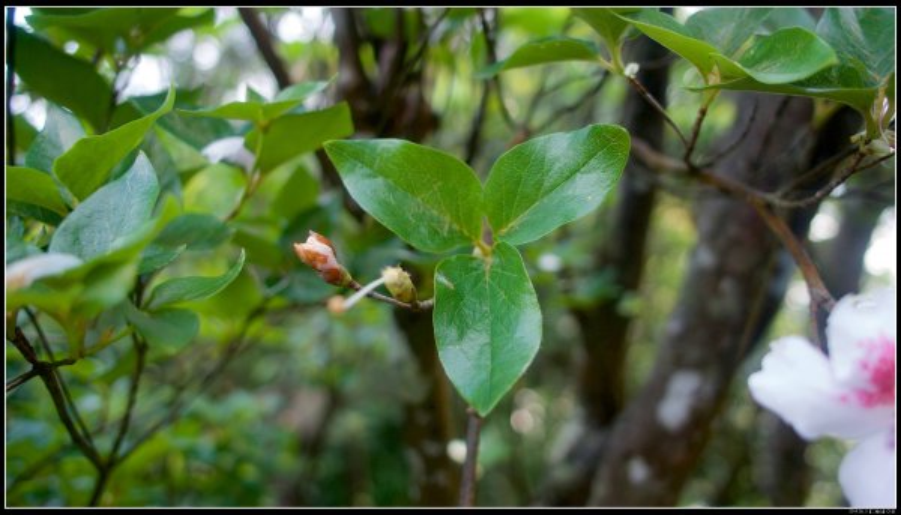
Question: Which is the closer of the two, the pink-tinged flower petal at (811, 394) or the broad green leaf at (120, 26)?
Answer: the pink-tinged flower petal

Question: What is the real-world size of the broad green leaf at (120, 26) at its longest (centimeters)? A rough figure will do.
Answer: 6 cm

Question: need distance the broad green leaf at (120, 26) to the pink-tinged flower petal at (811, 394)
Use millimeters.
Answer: 226 mm

